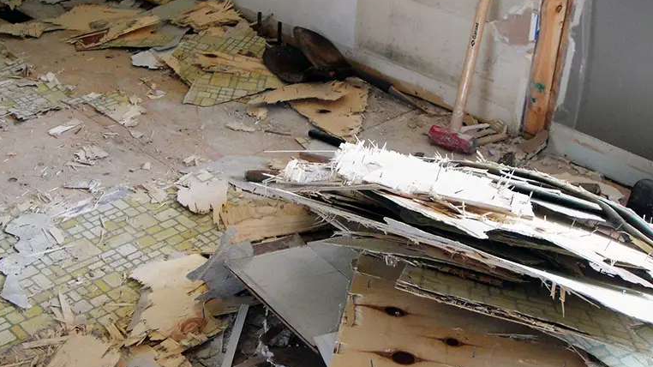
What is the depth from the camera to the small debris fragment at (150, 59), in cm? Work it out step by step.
Edge pixels: (131, 62), (165, 62)
Actual size across the view ≈ 29.8 cm
Size in pixels = 165 - 131 = 34 px
Focal length ≈ 760 px
Distance from the camera = focal length · actual size / size in pixels = 760 · 29.8 / 34 = 666.1 cm
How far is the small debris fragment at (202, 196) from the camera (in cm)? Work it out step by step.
Edge pixels: (176, 198), (227, 192)
Actual size across the view ≈ 32.8 cm
Size in pixels = √((227 - 176)² + (198 - 192)²) = 51 px
Distance from the camera = focal length · actual size / size in pixels = 760 · 32.8 / 51 = 488.8 cm
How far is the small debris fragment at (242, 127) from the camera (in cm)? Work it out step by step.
Edge pixels: (225, 124), (256, 128)
Actual size across the view ≈ 23.9 cm
Size in pixels = √((256 - 225)² + (128 - 124)²) = 31 px
Distance from the camera = focal length · actual size / size in pixels = 760 · 23.9 / 31 = 585.9 cm
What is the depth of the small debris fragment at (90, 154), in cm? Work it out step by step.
Edge pixels: (73, 155), (108, 155)
Actual size across the view ≈ 24.7 cm
Size in pixels = 108 - 73 = 35 px
Distance from the camera = focal length · actual size / size in pixels = 760 · 24.7 / 35 = 536.3 cm
